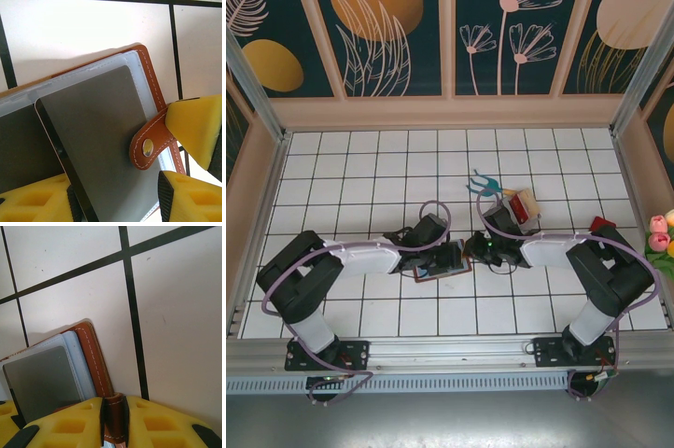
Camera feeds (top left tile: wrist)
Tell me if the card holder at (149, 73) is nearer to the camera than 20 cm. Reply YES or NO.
YES
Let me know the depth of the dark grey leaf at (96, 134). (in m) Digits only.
0.086
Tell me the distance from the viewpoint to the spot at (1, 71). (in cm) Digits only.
8.1
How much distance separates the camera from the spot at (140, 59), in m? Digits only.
0.101
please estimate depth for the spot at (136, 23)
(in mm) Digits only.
107
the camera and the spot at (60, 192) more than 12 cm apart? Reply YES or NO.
NO
